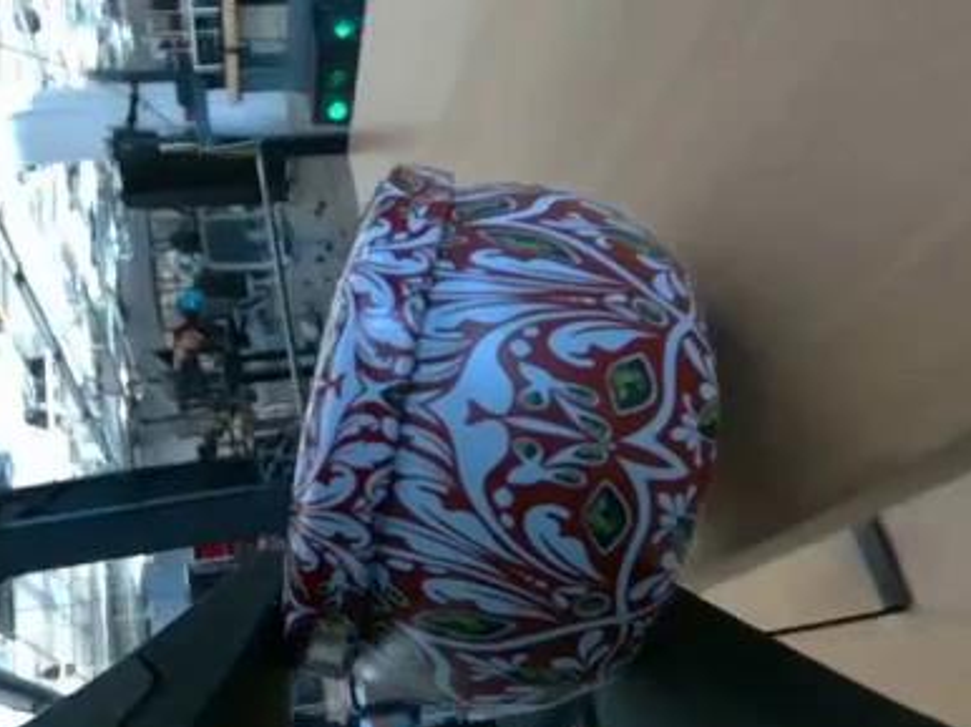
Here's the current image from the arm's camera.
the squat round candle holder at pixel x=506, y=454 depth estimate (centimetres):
8
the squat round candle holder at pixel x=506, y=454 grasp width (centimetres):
4
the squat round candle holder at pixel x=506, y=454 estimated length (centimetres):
6
